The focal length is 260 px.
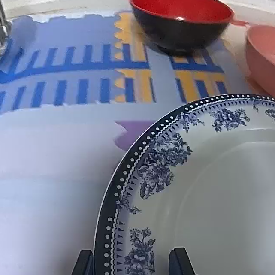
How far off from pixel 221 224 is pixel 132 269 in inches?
2.16

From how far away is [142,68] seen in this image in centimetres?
27.6

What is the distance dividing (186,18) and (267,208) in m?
0.263

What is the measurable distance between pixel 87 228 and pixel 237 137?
111 millimetres

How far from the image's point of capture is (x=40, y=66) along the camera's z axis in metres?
0.279

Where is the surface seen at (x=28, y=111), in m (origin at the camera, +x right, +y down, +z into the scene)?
(-0.100, -0.028, 0.231)

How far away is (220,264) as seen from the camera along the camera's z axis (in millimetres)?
114

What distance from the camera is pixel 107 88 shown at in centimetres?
25.1

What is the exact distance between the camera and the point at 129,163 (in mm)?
129

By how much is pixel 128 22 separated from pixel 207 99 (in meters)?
0.234

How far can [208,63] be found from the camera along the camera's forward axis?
29.2cm

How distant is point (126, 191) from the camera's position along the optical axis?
0.120 meters

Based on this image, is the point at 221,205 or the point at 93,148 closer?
the point at 221,205

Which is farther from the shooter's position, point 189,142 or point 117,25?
point 117,25

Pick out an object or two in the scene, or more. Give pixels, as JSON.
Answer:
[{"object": "red-lined black bowl", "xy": [181, 19]}]

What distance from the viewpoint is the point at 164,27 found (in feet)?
0.799

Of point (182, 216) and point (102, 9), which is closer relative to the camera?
point (182, 216)

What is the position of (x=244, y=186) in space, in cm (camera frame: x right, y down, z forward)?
(6.2, 2.6, 14.1)
